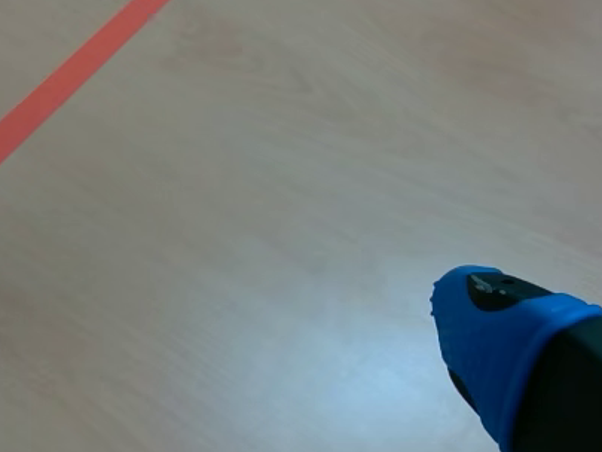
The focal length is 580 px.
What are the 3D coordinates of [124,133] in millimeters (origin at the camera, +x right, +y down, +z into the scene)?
(-109, -57, 354)

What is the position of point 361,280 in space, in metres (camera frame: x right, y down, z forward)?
(0.034, 0.032, 0.338)

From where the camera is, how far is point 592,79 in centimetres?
47.5

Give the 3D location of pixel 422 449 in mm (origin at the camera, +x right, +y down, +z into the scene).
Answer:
(62, 114, 294)

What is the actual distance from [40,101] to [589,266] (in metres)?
0.358

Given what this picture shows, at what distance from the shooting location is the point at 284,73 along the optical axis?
0.410 metres

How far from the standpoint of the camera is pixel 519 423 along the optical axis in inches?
3.64

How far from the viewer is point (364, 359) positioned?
0.312 m

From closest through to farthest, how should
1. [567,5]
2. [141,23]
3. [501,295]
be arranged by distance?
[501,295]
[141,23]
[567,5]

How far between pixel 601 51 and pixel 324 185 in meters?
0.283

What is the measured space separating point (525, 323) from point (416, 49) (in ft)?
1.294

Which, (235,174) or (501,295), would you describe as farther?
(235,174)

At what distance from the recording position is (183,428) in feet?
0.892

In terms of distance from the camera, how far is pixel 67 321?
0.286 m

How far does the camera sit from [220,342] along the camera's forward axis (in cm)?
29.9

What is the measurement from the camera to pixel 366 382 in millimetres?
306

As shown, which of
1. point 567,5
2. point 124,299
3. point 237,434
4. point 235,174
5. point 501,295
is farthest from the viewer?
point 567,5

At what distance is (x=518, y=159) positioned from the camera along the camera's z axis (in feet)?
1.359

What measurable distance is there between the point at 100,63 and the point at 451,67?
0.251m

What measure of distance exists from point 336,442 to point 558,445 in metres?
0.218

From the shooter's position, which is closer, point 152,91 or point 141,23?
point 152,91

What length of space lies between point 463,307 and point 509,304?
12 mm

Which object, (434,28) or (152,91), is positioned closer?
(152,91)
